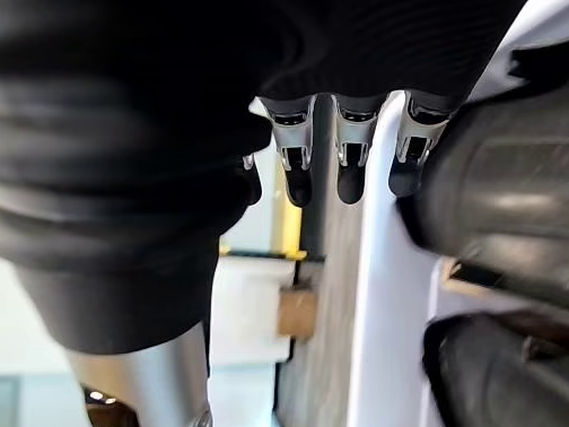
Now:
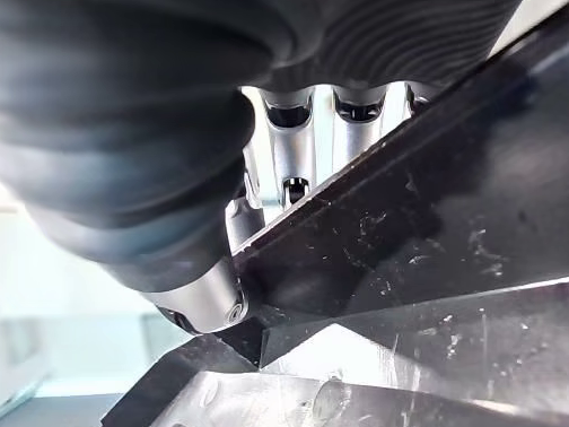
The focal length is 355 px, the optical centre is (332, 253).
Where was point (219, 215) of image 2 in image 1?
moved
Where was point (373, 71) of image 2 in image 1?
on the gripper
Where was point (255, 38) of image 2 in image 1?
on the gripper
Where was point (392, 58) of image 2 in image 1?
on the gripper
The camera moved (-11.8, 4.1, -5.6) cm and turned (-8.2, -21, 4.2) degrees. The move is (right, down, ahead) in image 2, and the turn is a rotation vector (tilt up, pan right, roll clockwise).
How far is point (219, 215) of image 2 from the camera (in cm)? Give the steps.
Same point in image 1: it moved, so can't triangulate
Estimated depth ≈ 7.4 cm
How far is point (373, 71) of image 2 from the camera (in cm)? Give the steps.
Same point in image 1: it moves with the camera, so can't triangulate
Estimated depth ≈ 7.9 cm
